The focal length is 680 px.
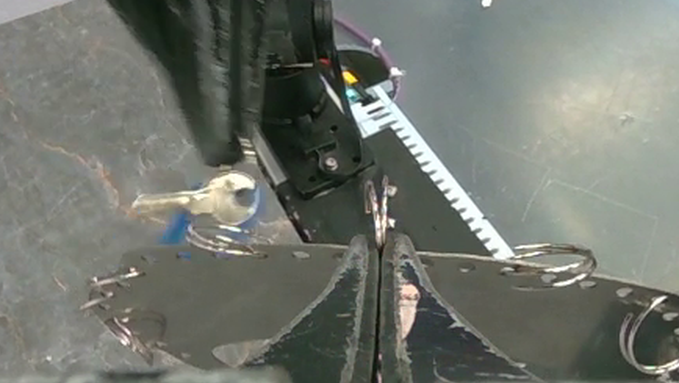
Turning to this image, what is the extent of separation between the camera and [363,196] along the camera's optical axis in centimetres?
54.6

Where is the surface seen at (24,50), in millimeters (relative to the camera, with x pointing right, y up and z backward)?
(-310, 140, -686)

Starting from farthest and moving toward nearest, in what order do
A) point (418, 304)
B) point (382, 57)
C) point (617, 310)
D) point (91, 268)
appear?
point (382, 57) > point (91, 268) > point (617, 310) > point (418, 304)

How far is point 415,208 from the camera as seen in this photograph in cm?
53.3

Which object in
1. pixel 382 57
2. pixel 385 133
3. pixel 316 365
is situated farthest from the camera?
pixel 382 57

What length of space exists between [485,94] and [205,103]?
1.516 ft

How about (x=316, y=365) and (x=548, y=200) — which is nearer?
(x=316, y=365)

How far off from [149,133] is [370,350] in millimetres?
547

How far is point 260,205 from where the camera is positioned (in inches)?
21.65

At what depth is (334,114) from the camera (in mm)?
581

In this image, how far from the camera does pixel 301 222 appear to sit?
0.537 metres

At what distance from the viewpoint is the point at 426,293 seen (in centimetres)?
11.0

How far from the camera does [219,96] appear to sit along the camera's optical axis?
17.1 centimetres

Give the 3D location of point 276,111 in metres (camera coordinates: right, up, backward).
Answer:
(-0.051, 0.066, -0.564)

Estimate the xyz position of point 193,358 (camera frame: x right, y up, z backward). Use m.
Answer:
(-0.037, -0.042, -0.177)

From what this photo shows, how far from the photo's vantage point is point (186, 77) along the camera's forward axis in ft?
0.589

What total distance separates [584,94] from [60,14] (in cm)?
53.3

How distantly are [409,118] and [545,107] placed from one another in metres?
0.122

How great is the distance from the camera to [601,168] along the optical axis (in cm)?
54.3

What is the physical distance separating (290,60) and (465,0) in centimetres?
25.7

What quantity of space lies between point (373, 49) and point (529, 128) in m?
0.172

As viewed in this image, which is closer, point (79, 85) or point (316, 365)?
point (316, 365)

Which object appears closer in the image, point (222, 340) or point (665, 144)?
point (222, 340)
